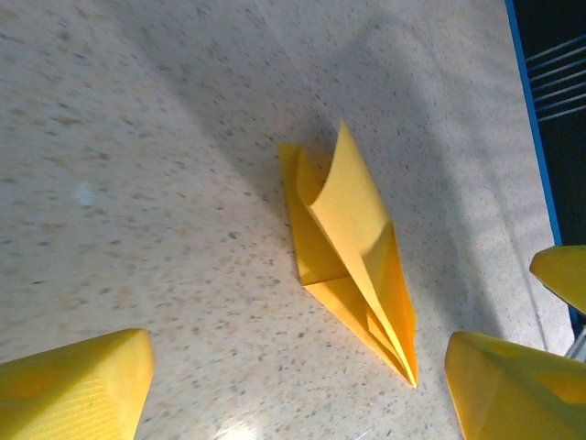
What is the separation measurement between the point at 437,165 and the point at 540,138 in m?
0.417

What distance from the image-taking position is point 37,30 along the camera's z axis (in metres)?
0.148

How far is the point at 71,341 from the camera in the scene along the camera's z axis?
140 mm

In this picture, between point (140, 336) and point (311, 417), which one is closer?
point (140, 336)

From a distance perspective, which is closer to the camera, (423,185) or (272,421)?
(272,421)

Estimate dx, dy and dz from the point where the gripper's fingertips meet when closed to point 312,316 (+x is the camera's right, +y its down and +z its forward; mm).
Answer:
(11, 26, 129)

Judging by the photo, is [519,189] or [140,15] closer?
[140,15]

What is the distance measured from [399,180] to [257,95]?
149mm

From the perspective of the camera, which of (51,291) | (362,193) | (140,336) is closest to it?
(140,336)

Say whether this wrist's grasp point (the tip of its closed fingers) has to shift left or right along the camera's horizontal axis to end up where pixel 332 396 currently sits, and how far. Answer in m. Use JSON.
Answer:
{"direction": "right", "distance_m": 0.024}

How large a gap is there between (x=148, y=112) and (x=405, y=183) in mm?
218

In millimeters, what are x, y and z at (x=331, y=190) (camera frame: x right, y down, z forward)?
(21, -16, 190)

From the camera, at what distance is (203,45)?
0.653 feet

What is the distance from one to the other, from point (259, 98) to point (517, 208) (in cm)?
42.4

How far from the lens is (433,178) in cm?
34.5

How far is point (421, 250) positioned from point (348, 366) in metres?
0.129

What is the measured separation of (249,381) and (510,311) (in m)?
0.363

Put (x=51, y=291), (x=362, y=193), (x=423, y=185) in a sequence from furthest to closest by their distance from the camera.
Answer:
(x=423, y=185) → (x=362, y=193) → (x=51, y=291)

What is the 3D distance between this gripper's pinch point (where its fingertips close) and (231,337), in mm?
102

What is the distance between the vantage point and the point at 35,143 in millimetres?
142

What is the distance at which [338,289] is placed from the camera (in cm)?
23.7

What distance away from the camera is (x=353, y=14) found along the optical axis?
29.8 cm

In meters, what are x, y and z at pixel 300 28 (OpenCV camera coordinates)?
(0.006, -0.136, 0.253)

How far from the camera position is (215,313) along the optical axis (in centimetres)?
18.1

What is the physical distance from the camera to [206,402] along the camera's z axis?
0.172m

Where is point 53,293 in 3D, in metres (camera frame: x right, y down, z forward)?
(-0.094, 0.029, 0.139)

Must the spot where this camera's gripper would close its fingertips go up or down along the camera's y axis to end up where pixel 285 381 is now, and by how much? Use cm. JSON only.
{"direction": "down", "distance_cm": 5.8}
